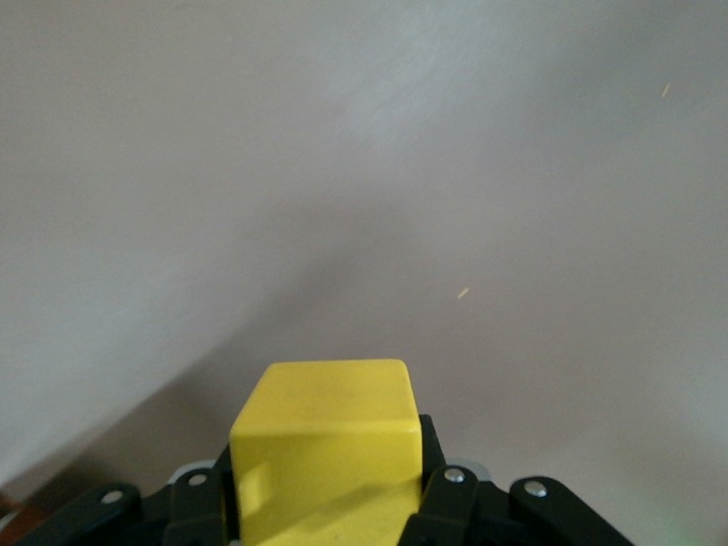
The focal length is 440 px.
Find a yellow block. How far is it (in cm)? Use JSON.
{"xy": [327, 435], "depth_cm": 11.2}
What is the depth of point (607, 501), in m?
0.482
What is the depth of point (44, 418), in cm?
43.9
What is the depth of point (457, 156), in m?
0.386
